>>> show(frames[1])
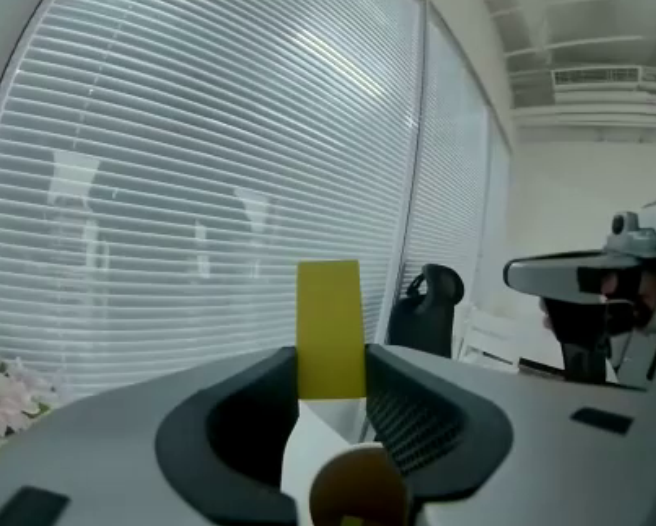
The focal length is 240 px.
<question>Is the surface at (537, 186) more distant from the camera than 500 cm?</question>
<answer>Nope.</answer>
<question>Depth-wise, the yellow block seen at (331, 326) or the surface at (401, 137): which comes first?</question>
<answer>The yellow block seen at (331, 326).</answer>
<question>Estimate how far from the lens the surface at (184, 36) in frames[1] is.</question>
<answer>30.7 cm.</answer>
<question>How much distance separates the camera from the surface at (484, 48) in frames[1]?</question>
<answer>131.2 cm.</answer>
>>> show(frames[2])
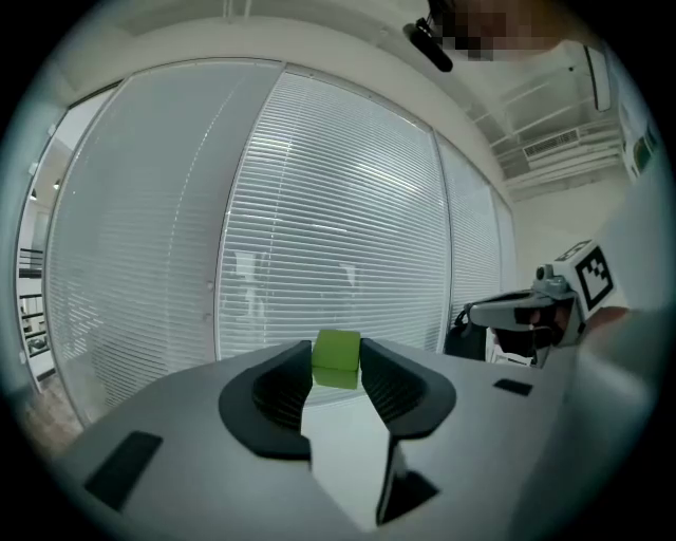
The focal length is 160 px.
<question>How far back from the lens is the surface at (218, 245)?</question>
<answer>41.6 cm.</answer>
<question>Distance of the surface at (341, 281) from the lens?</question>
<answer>56.7 cm.</answer>
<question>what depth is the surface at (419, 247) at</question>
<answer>73.0 cm.</answer>
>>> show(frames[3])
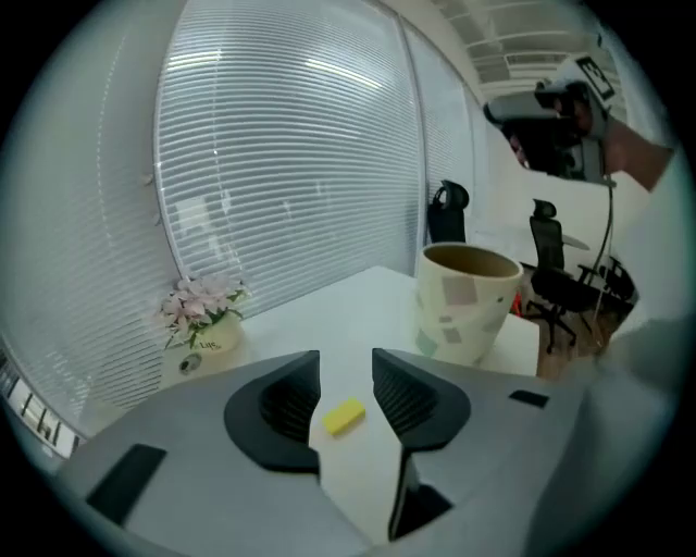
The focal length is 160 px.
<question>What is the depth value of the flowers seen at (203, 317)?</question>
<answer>25.4 cm.</answer>
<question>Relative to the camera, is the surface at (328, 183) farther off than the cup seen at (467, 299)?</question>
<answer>Yep.</answer>
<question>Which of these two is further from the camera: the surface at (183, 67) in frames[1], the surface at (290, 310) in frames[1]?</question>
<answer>The surface at (290, 310) in frames[1].</answer>
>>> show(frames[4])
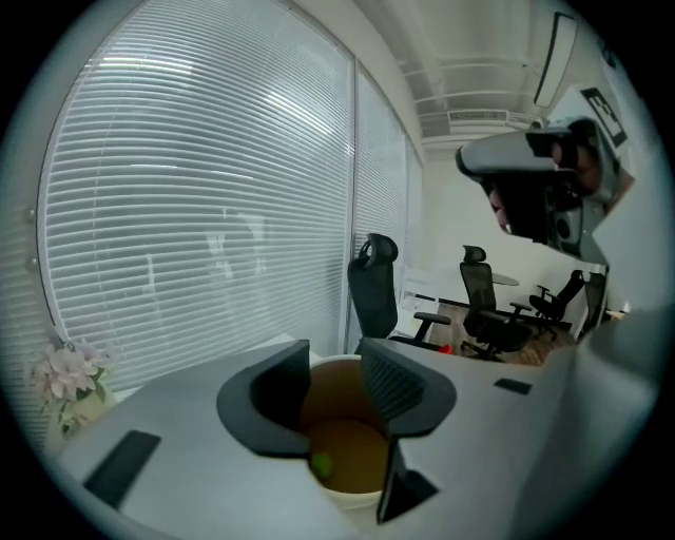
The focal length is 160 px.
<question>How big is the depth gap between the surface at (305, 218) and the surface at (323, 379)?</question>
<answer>38.8 cm.</answer>
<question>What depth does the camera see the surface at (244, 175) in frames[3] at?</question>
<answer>34.4 cm.</answer>
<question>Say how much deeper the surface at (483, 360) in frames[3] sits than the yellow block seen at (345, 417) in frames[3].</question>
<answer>5.6 cm.</answer>
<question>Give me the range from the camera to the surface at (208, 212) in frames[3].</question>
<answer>31.9 cm.</answer>
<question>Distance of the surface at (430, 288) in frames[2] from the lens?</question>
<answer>75.4 cm.</answer>
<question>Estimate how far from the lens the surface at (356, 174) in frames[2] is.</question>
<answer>61.4 cm.</answer>
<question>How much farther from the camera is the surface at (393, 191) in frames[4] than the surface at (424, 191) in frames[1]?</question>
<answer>31.8 cm.</answer>
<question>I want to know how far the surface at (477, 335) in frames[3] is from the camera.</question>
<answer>20.6 cm.</answer>
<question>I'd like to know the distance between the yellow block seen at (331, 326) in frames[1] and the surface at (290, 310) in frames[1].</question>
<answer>51.7 cm.</answer>
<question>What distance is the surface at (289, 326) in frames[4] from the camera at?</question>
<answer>59.4 cm.</answer>
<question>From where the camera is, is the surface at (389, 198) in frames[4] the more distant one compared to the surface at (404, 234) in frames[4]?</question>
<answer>Nope.</answer>
